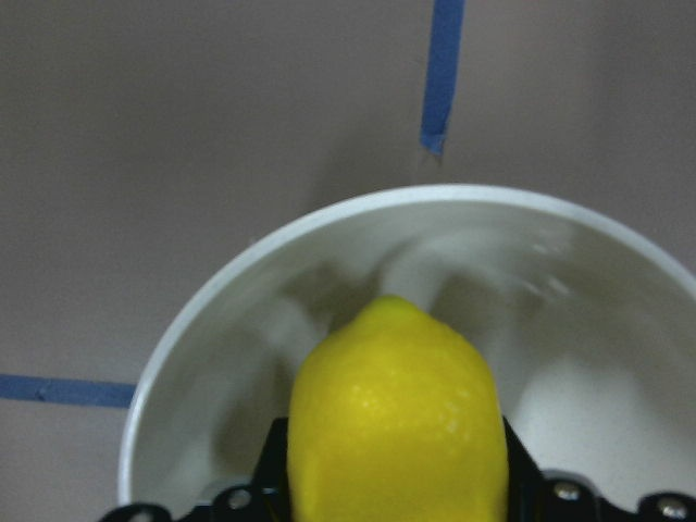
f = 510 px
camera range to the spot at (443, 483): 12 cm
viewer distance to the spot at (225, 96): 17 cm
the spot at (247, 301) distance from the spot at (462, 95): 10 cm
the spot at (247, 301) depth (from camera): 15 cm
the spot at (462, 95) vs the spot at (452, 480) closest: the spot at (452, 480)
